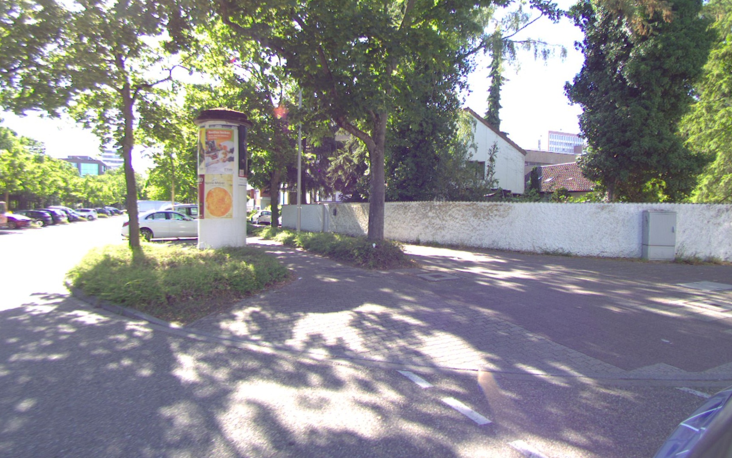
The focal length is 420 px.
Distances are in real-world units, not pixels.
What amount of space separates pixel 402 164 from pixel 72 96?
11075 millimetres

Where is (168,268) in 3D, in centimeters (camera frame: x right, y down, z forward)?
(-354, 67, 750)

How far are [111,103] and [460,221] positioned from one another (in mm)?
11238

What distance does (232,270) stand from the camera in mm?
7403

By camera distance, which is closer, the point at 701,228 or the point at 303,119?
the point at 303,119

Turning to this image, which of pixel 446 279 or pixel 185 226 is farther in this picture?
pixel 185 226

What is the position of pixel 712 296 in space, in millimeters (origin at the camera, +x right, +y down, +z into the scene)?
(5899, 1102, 7468)

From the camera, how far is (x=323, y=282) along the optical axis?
8.20 meters

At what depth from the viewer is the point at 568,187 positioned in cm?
3389

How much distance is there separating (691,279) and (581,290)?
3.21 metres

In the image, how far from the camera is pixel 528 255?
41.0 ft

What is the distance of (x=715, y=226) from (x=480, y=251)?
22.1 feet

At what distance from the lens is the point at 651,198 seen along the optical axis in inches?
572

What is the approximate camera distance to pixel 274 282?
26.7ft

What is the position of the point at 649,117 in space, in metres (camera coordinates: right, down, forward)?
(8.54, -3.25, 12.97)

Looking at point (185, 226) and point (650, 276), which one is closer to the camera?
point (650, 276)

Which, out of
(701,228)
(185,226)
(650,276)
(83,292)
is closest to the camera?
(83,292)

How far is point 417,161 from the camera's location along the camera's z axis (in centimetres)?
1685

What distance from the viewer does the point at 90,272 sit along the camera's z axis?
750cm

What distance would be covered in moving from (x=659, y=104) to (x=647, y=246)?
162 inches

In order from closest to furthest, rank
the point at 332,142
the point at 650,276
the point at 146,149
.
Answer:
the point at 650,276
the point at 146,149
the point at 332,142

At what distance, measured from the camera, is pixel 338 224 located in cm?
2204

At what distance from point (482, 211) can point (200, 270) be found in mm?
9999
